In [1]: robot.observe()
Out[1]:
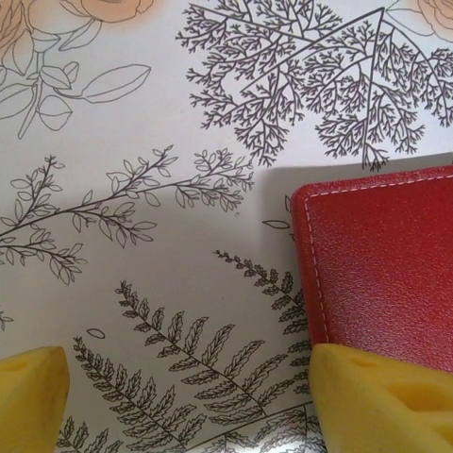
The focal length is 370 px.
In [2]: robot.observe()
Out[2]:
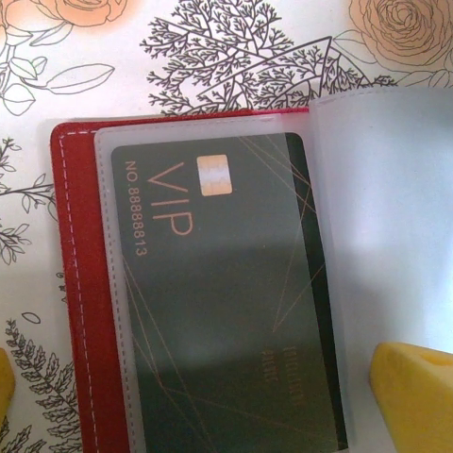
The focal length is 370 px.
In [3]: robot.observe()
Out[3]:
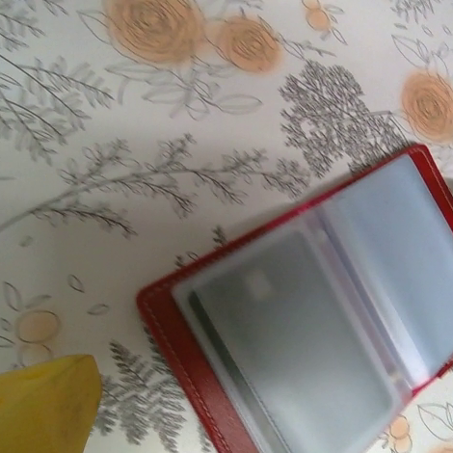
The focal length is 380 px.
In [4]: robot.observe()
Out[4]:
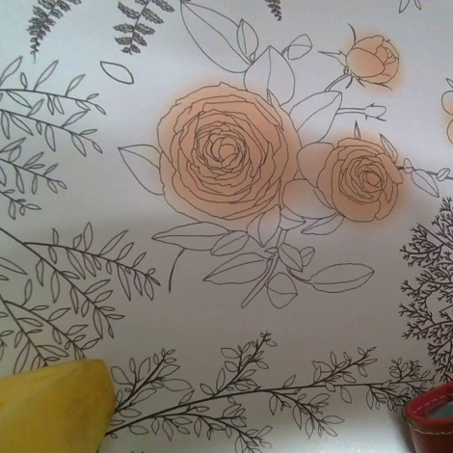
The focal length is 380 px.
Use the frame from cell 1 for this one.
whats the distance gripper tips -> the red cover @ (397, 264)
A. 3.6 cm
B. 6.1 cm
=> B
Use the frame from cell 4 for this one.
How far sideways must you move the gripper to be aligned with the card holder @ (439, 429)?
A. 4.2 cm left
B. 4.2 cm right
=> B
